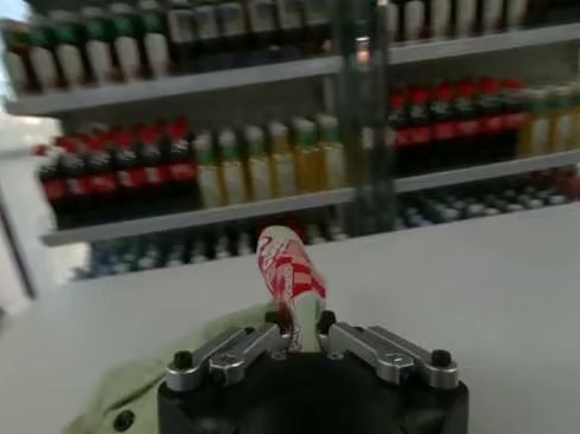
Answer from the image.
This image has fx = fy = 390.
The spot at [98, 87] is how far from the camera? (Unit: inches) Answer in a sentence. The camera is separated from the spot at [98, 87] by 39.5 in.
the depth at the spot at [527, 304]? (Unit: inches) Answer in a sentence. From the lens, the spot at [527, 304] is about 15.8 in away.
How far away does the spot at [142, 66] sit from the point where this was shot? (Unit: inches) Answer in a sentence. The estimated depth of the spot at [142, 66] from the camera is 40.0 in.
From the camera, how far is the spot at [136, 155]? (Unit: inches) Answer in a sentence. The camera's distance to the spot at [136, 155] comes out to 41.2 in.
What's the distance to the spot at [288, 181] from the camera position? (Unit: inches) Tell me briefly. The spot at [288, 181] sits 43.9 in from the camera.
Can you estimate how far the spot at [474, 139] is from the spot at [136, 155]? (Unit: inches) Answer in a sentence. The direct distance between the spot at [136, 155] and the spot at [474, 139] works out to 38.1 in.
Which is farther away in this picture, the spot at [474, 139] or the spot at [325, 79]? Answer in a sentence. Measured from the camera, the farther of the spot at [474, 139] and the spot at [325, 79] is the spot at [325, 79].
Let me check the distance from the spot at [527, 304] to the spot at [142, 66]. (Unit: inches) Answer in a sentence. distance from the spot at [527, 304] to the spot at [142, 66] is roughly 39.6 in
